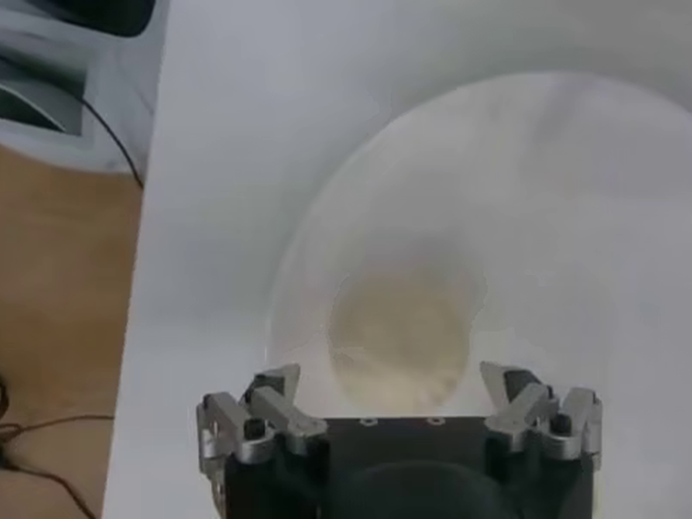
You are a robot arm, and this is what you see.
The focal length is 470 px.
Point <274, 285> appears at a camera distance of 27cm.
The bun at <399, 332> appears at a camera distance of 27cm.
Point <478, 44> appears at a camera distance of 26cm.
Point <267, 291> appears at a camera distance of 27cm.
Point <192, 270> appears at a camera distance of 27cm.
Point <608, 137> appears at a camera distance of 25cm.
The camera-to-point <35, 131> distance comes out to 79cm.
